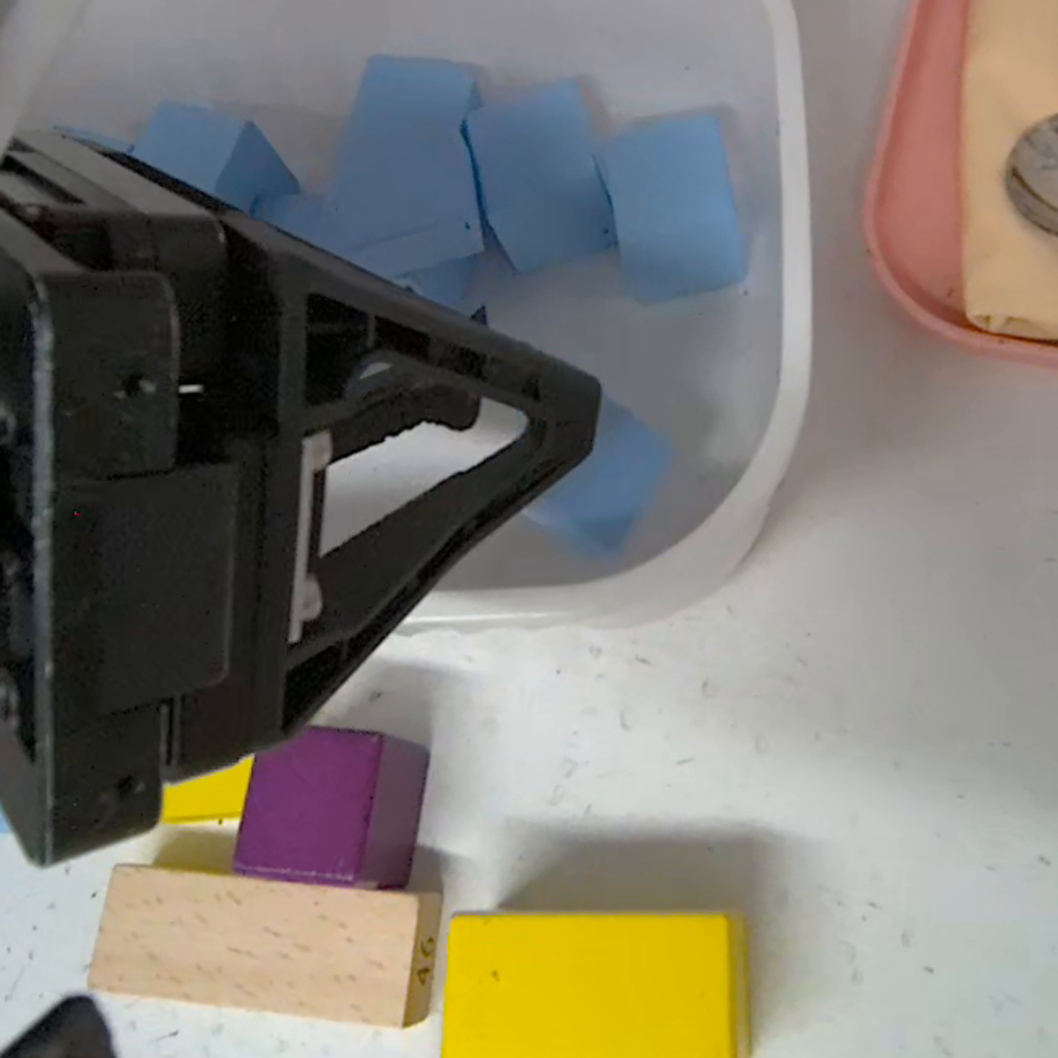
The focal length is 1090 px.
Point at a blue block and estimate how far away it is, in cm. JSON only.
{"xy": [666, 161], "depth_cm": 27.0}
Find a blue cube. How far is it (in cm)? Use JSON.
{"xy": [536, 133], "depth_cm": 27.8}
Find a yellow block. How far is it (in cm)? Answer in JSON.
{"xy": [580, 998], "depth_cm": 21.2}
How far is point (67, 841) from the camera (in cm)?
12.6
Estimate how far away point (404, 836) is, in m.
0.247
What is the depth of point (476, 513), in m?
0.185
